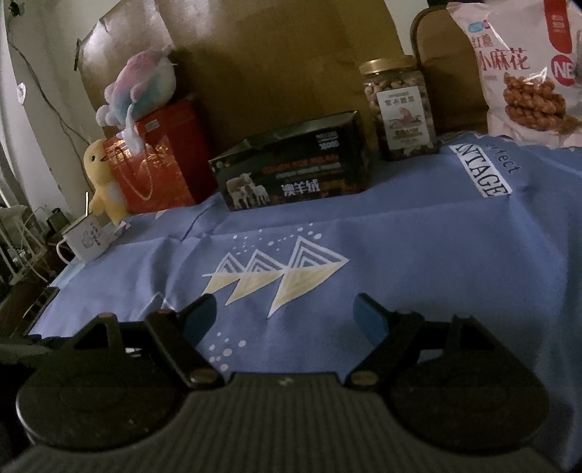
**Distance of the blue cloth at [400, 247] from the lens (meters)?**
Depth: 0.199 m.

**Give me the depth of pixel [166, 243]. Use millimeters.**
Estimated at 356 mm.

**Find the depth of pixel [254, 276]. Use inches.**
Close to 9.4 in.

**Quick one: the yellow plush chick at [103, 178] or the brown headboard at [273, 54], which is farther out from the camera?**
The yellow plush chick is further away.

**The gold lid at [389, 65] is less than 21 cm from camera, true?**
no

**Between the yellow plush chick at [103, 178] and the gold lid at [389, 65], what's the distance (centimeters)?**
Best guess: 60.7 cm.

